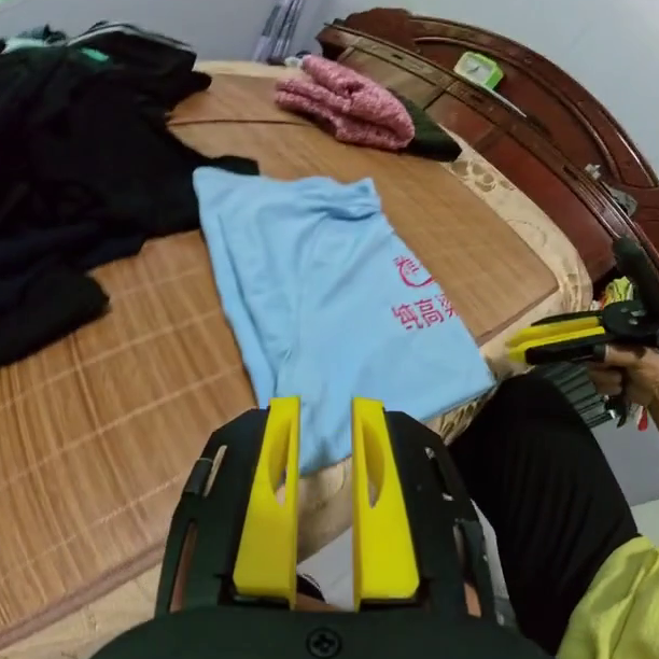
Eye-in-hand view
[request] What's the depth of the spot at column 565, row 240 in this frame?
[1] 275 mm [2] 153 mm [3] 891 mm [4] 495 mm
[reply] [3] 891 mm
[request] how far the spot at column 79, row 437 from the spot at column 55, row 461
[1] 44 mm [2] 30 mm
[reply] [2] 30 mm
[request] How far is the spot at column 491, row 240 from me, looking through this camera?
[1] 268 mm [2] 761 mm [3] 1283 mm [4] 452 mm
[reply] [2] 761 mm
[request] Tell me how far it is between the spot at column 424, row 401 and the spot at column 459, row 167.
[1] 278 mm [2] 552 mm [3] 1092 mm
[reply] [3] 1092 mm
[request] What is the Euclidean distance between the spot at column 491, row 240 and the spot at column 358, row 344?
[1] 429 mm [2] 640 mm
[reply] [2] 640 mm
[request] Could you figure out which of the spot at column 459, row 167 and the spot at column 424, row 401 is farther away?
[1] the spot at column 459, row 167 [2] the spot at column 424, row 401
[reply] [1] the spot at column 459, row 167
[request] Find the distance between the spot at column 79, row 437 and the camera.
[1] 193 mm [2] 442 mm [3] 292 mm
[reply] [1] 193 mm
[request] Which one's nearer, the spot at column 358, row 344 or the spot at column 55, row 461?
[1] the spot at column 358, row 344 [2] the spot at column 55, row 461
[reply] [2] the spot at column 55, row 461
